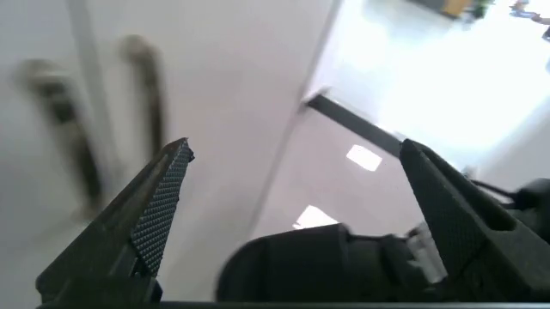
Q1. Check whether the distance from the camera to the surface at x=256, y=272 exceeds 0.2 m.
A1. Yes

Q2. What's the range from the camera to the surface at x=326, y=233?
A2. 0.265 m

Q3. Q: distance between the surface at x=326, y=233 and the surface at x=256, y=272?
A3. 0.074 m

